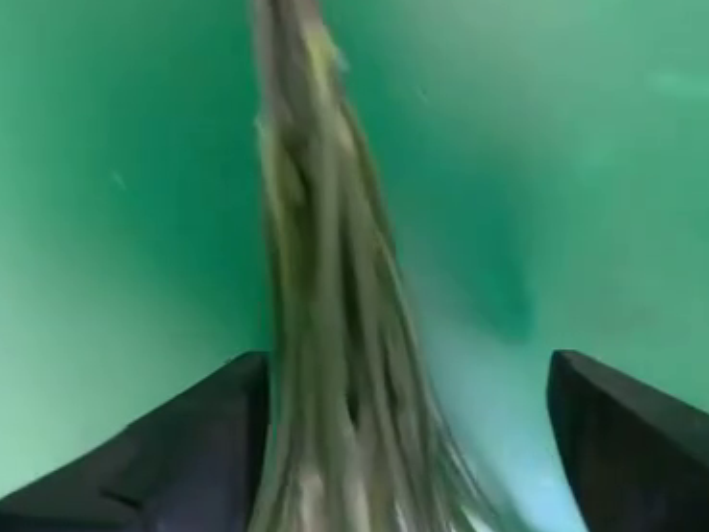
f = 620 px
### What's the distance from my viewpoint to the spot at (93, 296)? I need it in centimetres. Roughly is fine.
10cm.

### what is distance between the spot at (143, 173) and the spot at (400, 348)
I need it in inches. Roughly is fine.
2in.

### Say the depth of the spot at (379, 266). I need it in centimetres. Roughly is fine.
10cm.

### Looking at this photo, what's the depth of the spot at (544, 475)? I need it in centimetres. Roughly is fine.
12cm.

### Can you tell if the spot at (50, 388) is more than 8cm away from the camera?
Yep.

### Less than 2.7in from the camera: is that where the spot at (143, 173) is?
Nope.

